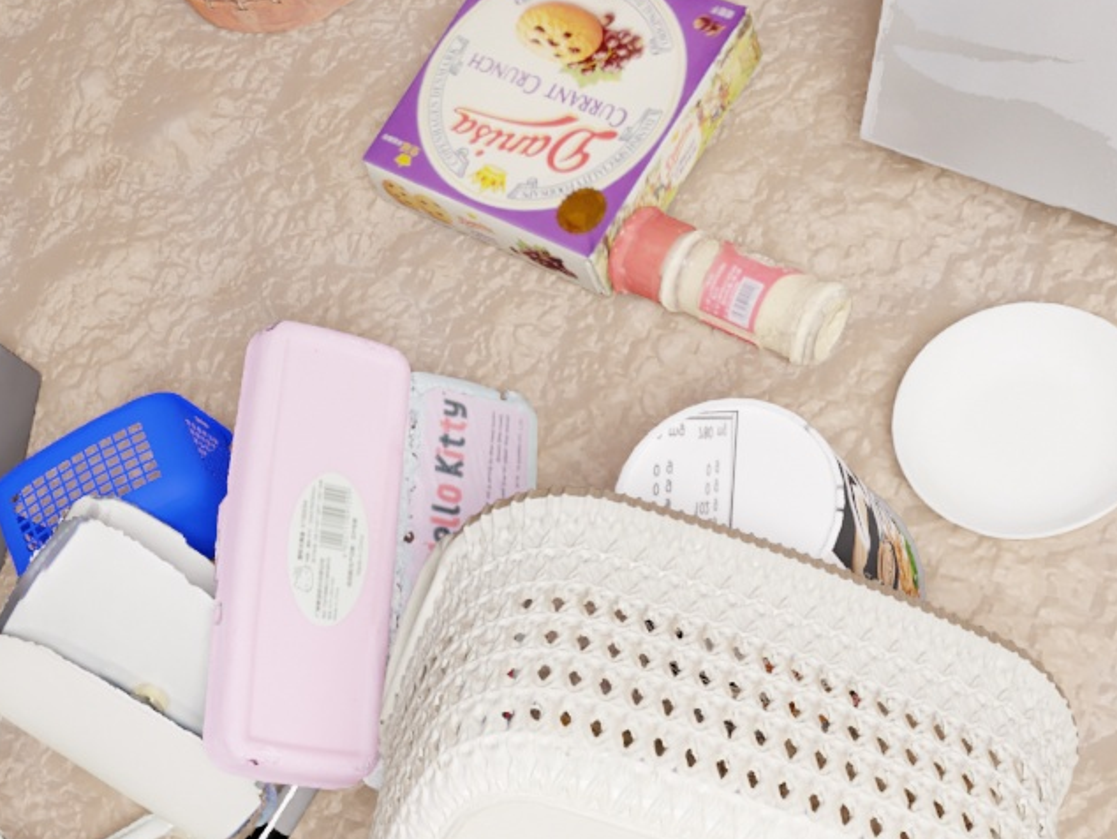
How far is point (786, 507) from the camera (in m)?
0.59
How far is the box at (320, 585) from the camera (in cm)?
70.8
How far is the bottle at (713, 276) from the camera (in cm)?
73.6
